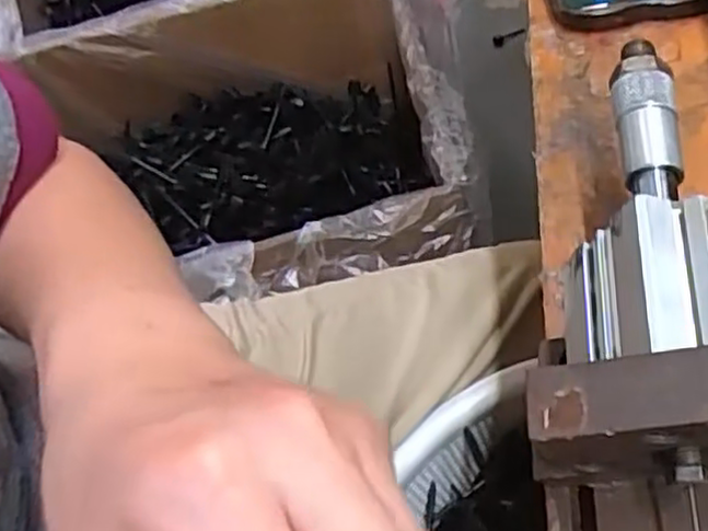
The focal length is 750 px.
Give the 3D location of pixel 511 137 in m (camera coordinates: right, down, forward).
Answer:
(0.283, -0.229, 1.303)

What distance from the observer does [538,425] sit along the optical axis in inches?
7.63

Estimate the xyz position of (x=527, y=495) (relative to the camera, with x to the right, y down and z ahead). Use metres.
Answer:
(0.112, 0.145, 0.471)

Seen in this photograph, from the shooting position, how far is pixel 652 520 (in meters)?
0.234

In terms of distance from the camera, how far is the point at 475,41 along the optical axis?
4.183 feet

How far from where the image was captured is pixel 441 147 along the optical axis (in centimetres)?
66.4

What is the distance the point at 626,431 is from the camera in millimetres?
182

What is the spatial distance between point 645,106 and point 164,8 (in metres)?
0.664

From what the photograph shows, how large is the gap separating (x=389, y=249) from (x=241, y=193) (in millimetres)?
235

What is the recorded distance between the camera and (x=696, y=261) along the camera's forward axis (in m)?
0.201

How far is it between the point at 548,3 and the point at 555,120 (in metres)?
0.072

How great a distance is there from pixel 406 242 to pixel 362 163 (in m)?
0.266

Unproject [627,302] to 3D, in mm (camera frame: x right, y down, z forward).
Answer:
(82, 11, 214)

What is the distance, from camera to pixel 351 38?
86.3 centimetres

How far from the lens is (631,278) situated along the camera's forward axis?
212 millimetres

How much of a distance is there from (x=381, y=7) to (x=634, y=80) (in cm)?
62.8

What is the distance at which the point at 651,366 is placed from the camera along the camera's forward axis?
0.604 feet

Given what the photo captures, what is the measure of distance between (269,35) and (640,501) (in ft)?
2.356
